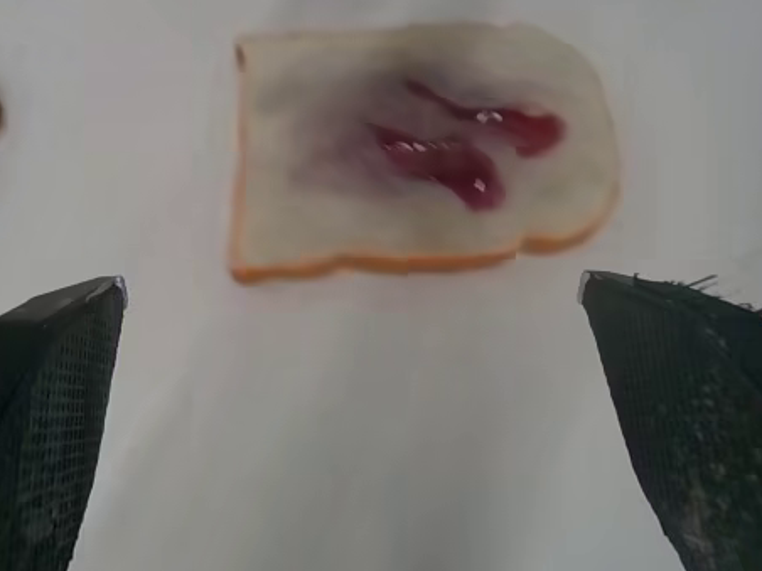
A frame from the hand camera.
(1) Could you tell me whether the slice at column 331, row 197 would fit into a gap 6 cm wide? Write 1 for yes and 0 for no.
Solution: 0
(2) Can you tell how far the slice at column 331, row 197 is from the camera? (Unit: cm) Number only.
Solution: 22.2
